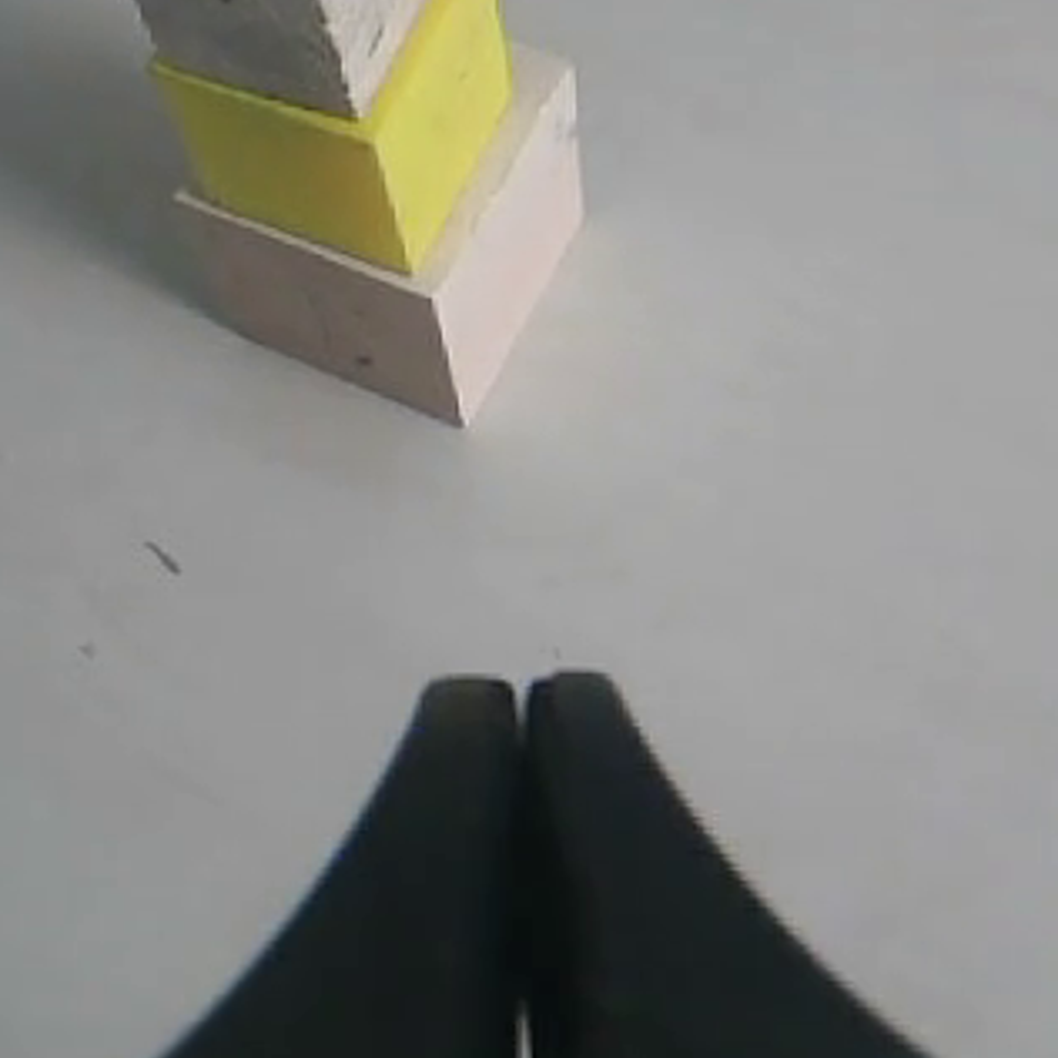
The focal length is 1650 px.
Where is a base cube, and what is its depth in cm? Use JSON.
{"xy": [420, 339], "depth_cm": 43.6}
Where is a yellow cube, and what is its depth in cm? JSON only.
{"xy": [366, 185], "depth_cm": 38.0}
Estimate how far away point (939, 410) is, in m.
0.465
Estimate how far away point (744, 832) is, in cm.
41.7
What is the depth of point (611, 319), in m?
0.489
